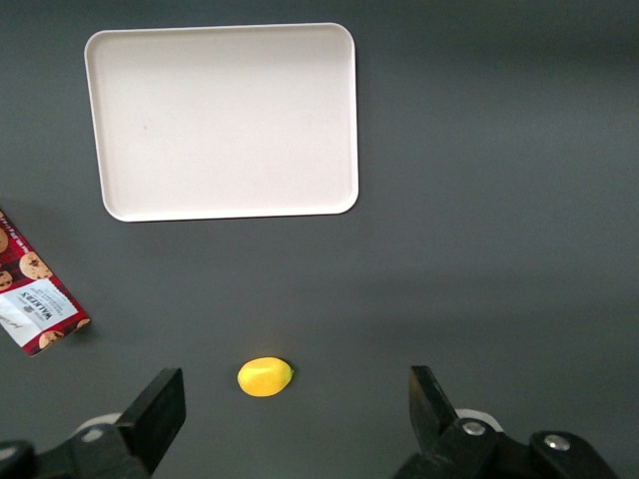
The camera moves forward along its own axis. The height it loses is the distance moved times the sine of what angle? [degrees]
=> 81
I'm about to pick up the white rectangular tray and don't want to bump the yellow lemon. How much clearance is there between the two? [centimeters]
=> 22.0
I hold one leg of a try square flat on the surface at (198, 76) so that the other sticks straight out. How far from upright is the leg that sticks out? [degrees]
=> 0
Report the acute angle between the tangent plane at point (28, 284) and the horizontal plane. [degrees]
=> 79
